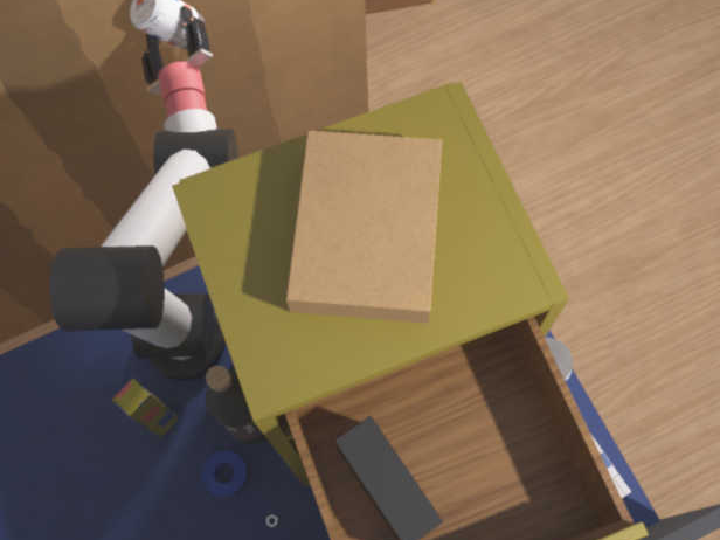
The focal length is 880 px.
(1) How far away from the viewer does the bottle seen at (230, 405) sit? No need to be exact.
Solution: The z-distance from the camera to the bottle seen at (230, 405) is 1.2 meters.
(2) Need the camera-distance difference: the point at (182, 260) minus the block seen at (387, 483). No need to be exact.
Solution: Subtracting the depth of the block seen at (387, 483) from that of the point at (182, 260) gives 1.4 meters.
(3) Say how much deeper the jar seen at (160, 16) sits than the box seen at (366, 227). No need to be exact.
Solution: The camera's distance to the jar seen at (160, 16) is greater than its distance to the box seen at (366, 227) by 0.5 meters.
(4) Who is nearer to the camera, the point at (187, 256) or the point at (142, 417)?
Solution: Of the point at (187, 256) and the point at (142, 417), nearest the camera position is the point at (142, 417).
